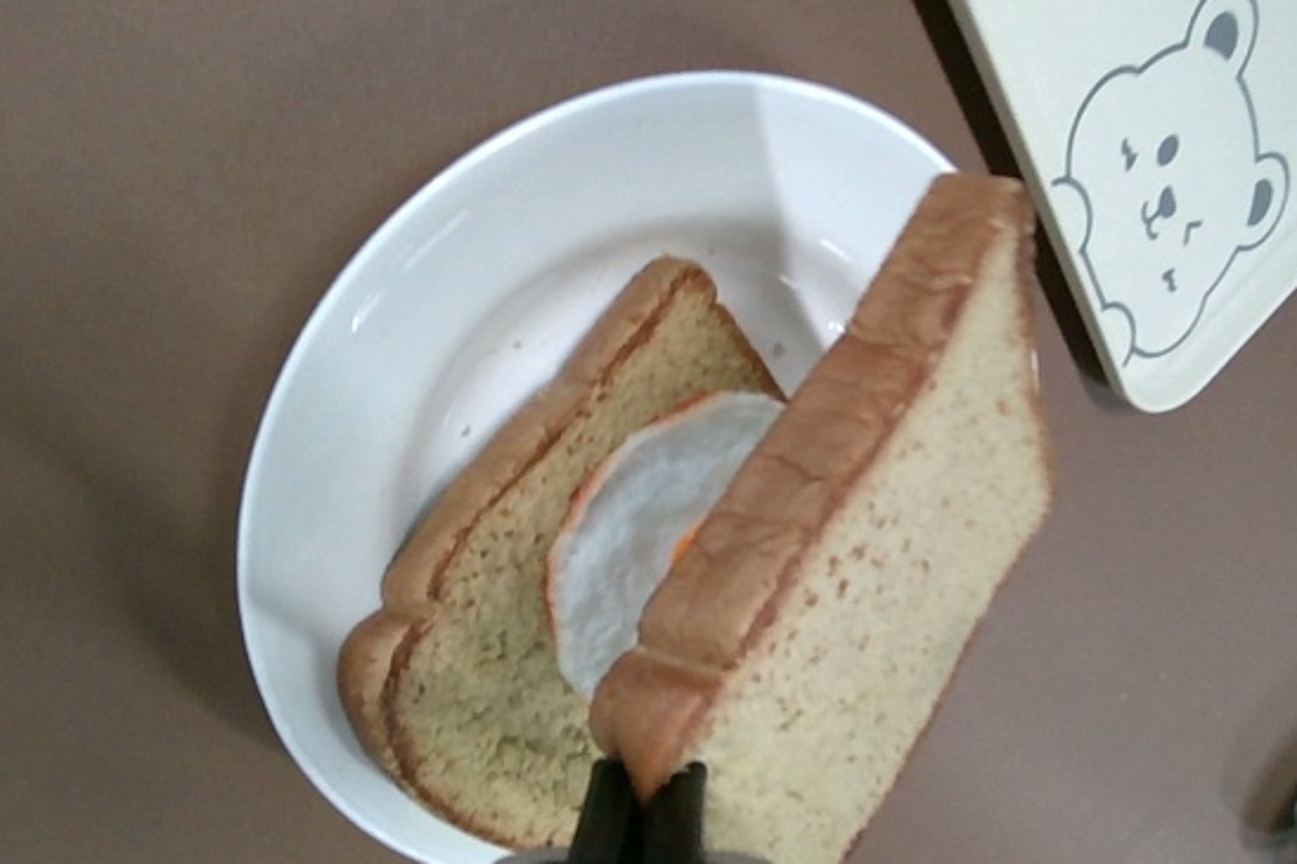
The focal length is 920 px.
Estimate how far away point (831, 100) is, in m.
0.210
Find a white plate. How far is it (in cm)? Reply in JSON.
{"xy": [424, 316], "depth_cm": 19.3}
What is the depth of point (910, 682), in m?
0.206
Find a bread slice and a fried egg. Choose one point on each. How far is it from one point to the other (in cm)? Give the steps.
Bread slice: pixel (495, 645), depth ≈ 22.3 cm
Fried egg: pixel (637, 540), depth ≈ 22.5 cm
Offset across the image ≈ 4.3 cm
Depth offset = 22.5 - 22.3 = 0.2 cm
Total distance = √(offset across the image² + depth offset²) = √(4.3² + 0.2²) = 4.3 cm
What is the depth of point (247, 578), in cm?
19.1
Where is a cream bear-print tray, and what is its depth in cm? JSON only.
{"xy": [1279, 55], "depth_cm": 32.2}
